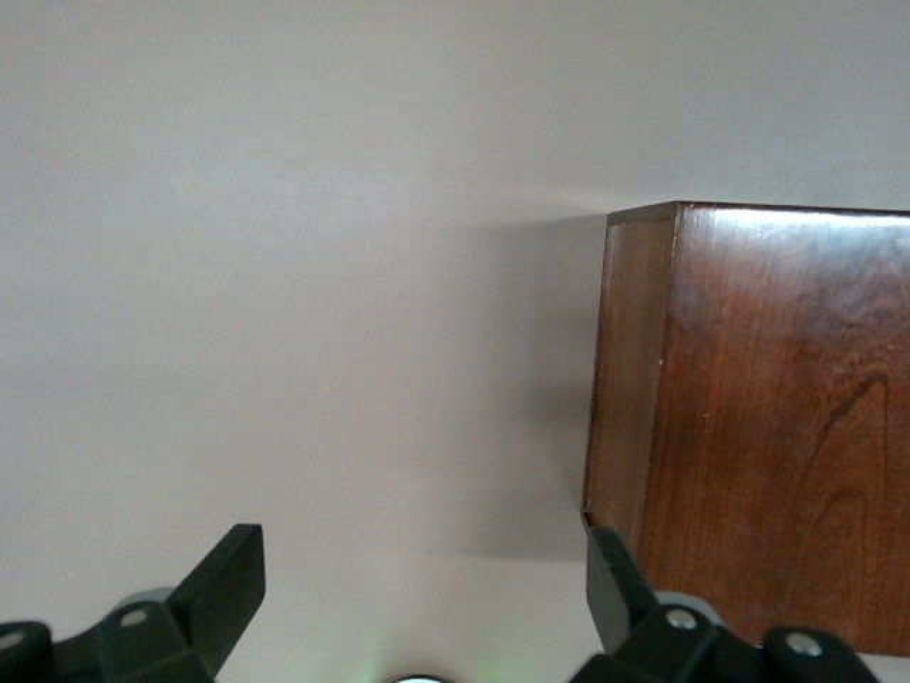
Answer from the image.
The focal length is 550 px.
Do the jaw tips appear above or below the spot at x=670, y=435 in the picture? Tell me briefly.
In the picture, the jaw tips are below the spot at x=670, y=435.

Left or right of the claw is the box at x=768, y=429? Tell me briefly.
In the photo, the box at x=768, y=429 is found to the right of the gripper.

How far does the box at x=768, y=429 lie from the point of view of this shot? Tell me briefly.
The z-distance from the camera to the box at x=768, y=429 is 406 mm.

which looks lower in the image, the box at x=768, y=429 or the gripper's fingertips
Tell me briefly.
The gripper's fingertips are lower in the image.

